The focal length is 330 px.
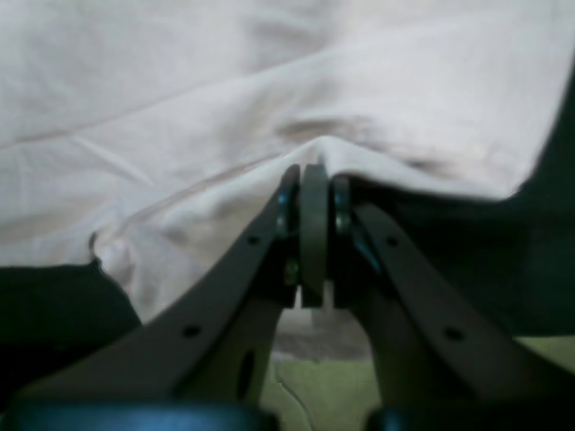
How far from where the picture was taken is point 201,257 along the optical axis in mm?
171

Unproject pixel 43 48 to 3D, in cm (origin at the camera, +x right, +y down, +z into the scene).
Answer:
(-14.7, -10.2, 21.4)

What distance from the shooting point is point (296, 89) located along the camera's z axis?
6.25 inches

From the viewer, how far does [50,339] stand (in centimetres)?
26.6

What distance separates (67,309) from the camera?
0.830 ft

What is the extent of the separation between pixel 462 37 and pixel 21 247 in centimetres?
30.5

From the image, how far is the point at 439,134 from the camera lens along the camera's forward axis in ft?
0.42

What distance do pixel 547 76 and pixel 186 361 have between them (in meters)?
0.16

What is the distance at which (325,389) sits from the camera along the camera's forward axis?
96.5 cm

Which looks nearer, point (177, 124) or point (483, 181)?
point (483, 181)

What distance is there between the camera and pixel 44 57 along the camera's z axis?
215mm

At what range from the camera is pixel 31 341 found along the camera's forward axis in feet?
0.90

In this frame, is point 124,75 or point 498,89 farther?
point 124,75

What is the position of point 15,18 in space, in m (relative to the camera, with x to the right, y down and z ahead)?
(-0.166, -0.121, 0.217)

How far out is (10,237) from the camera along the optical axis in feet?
0.84

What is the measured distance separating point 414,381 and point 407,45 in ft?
0.45

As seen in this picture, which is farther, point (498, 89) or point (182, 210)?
point (182, 210)

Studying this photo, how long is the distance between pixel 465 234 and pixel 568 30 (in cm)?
9.1

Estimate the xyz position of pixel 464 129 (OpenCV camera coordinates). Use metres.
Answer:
(0.071, -0.035, 0.126)

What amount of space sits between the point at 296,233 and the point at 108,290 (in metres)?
0.19

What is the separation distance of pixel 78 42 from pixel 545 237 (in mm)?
269
